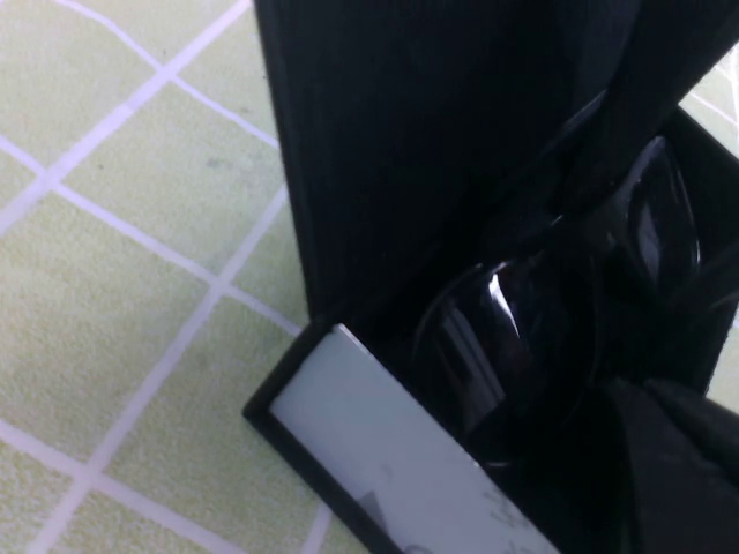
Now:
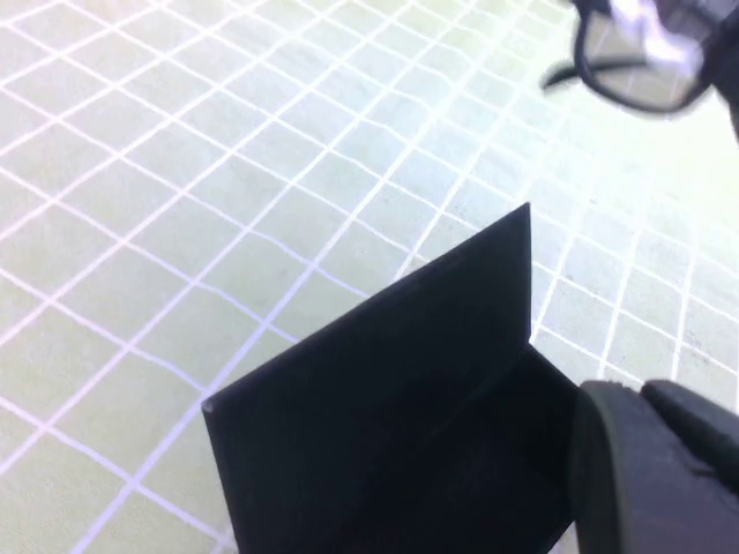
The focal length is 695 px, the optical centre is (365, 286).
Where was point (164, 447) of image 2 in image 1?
[102, 135]
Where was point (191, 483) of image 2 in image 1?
[154, 194]
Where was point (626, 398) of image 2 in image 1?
on the gripper
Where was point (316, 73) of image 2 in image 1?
out of view
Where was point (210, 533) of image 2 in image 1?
[195, 272]
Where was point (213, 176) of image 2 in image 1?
out of view
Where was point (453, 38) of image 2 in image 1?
out of view
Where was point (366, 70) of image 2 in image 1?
out of view
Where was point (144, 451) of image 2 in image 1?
[67, 136]
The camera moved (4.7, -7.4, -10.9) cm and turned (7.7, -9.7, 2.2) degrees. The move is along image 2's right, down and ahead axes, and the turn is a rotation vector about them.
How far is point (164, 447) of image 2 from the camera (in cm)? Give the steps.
In image 1: (102, 135)
Lens distortion: small
Without the rotation = (102, 135) rotated by (-7.7, 9.7, -2.2) degrees = (230, 243)
Parallax in y = 243 - 447 = -204 px
Pixels from centre = 243 - 286 = -43 px
Depth = (focal length * move down - pixels from centre * move ahead) / parallax = (695 * (-7.4) - (-43) * (-10.9)) / (-204) = (-5143 - 468.7) / (-204) = -5611.7 / (-204) = 27.5 cm
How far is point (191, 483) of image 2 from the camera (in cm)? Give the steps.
In image 1: (154, 194)
Lens distortion: small
Without the rotation = (154, 194) rotated by (-7.7, 9.7, -2.2) degrees = (277, 295)
Parallax in y = 295 - 483 = -188 px
Pixels from centre = 295 - 286 = 9 px
Depth = (focal length * move down - pixels from centre * move ahead) / parallax = (695 * (-7.4) - 9 * (-10.9)) / (-188) = (-5143 - (-98.1)) / (-188) = -5044.9 / (-188) = 26.8 cm
